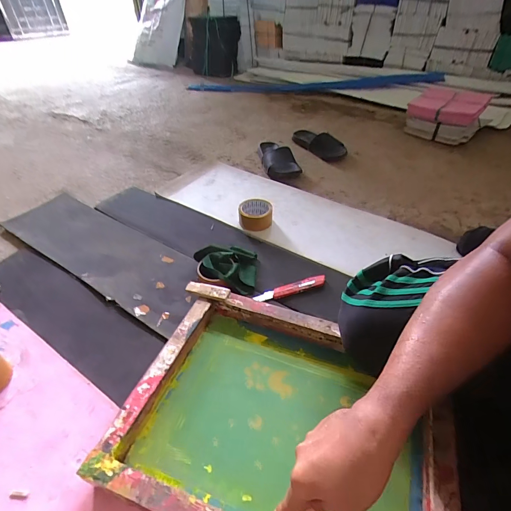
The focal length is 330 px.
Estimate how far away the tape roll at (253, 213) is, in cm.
91.8
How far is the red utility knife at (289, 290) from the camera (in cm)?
72.4
